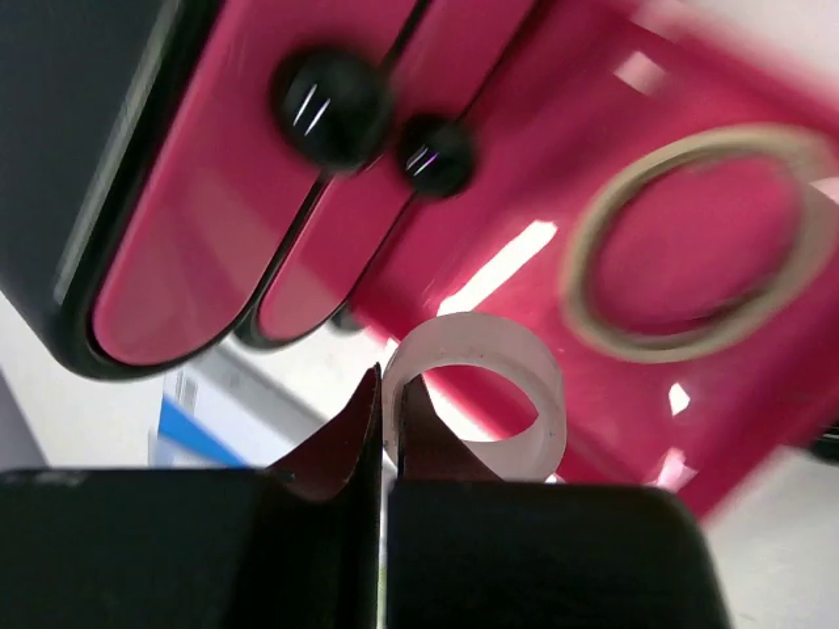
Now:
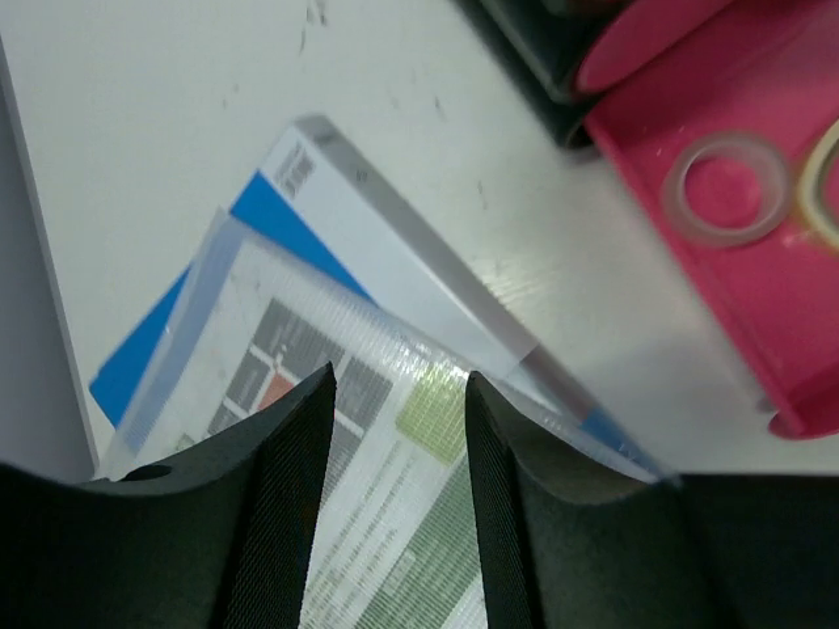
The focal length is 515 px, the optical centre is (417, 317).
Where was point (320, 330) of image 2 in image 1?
hidden
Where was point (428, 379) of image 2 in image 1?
hidden
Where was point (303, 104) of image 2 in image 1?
hidden
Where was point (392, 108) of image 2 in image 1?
hidden
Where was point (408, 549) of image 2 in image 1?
out of view
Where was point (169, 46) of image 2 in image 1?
hidden
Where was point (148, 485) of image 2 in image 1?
on the gripper
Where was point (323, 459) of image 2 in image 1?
on the gripper
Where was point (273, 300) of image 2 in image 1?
hidden
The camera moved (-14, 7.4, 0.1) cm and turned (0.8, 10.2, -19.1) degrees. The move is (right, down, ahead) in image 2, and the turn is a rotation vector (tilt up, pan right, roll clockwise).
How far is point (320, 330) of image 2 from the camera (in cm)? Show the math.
Same point in image 1: hidden, so can't triangulate
Depth by eye ~ 29.0 cm
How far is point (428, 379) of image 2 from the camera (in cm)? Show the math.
Same point in image 1: hidden, so can't triangulate
Depth by eye ~ 26.8 cm
